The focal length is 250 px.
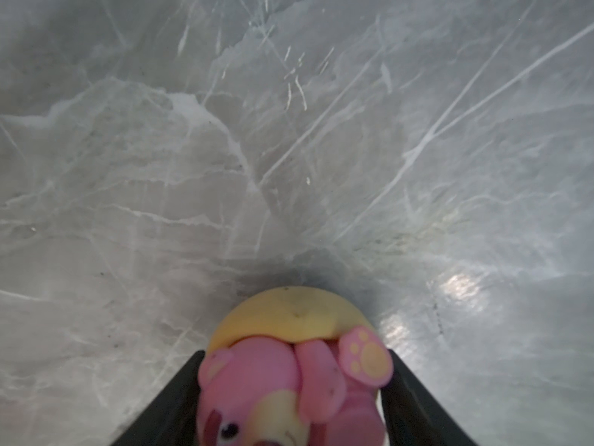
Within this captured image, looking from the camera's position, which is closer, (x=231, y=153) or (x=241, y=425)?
(x=241, y=425)

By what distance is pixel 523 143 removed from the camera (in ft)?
0.329

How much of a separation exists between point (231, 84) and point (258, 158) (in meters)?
0.031

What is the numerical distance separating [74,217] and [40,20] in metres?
0.082

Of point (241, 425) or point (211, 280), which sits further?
point (211, 280)

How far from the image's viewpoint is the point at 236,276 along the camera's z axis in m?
0.112

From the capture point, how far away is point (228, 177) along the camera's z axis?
108 millimetres

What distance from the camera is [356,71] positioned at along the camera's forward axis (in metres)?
0.102

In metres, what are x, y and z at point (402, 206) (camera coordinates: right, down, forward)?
(0.043, -0.006, 0.105)

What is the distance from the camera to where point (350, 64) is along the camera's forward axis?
0.102 metres

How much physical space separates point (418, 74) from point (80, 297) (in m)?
0.173

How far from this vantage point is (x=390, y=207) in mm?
105

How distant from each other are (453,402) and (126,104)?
0.184 m

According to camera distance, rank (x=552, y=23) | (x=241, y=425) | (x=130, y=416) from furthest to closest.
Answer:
(x=130, y=416) → (x=552, y=23) → (x=241, y=425)

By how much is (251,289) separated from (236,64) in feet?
0.292

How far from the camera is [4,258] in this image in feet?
0.387

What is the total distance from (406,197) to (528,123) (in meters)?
0.053

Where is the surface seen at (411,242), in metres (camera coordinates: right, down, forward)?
(0.047, 0.007, 0.106)

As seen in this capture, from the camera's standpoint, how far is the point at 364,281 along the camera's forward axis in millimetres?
108

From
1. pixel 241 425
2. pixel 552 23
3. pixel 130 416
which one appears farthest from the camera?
pixel 130 416

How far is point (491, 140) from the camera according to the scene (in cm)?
10.1

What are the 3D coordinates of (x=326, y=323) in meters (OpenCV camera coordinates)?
(0.009, 0.029, 0.079)
